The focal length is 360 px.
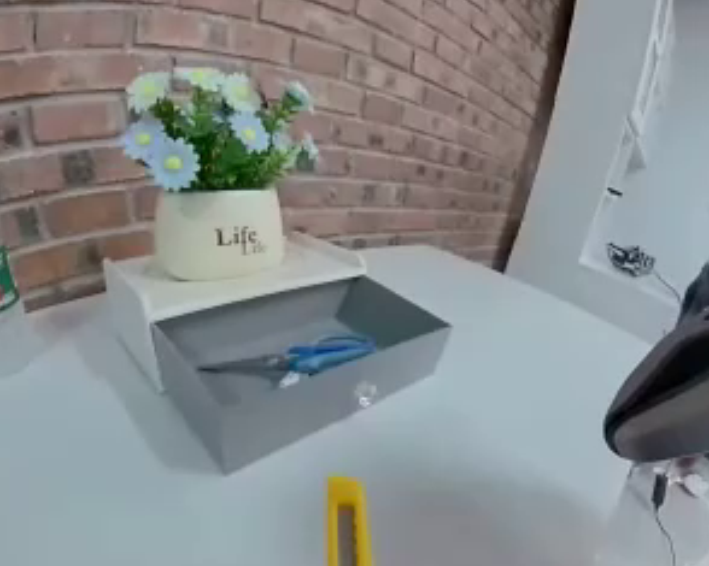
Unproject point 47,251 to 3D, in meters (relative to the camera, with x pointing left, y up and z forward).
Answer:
(0.404, 0.070, 0.417)

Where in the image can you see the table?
[22, 509]

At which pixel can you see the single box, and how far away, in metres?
[288, 420], 0.246 metres

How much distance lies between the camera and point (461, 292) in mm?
669

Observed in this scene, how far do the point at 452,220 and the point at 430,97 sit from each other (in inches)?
15.24

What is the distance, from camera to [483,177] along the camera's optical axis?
3.847 ft

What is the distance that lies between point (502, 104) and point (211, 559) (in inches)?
50.82

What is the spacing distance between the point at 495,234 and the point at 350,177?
0.835 metres

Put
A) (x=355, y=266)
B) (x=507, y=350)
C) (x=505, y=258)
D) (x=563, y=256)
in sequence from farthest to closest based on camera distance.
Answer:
(x=505, y=258) → (x=563, y=256) → (x=507, y=350) → (x=355, y=266)

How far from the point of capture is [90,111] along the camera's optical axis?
414 millimetres

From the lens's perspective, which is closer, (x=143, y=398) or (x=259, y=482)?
(x=259, y=482)

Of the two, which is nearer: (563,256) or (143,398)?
(143,398)

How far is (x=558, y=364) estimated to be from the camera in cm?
47.5

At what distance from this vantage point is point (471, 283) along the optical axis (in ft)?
2.435

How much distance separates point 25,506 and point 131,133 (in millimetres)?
282

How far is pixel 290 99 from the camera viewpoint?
12.55 inches

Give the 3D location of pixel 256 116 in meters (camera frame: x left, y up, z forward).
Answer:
(0.081, 0.146, 0.317)

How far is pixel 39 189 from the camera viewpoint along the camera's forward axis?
1.289 feet

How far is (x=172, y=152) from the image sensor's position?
10.45 inches
